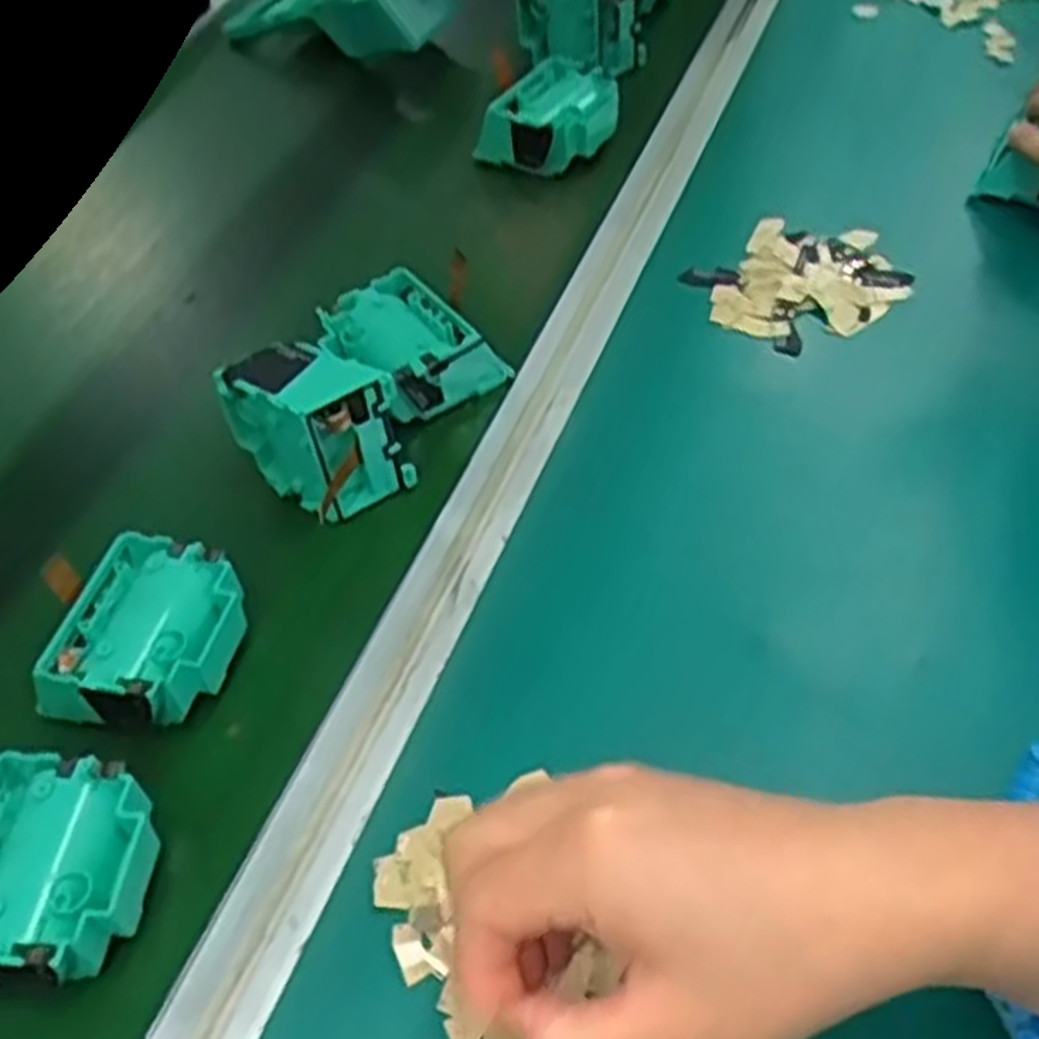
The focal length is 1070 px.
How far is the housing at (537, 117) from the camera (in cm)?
65.2
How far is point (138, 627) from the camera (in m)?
0.422
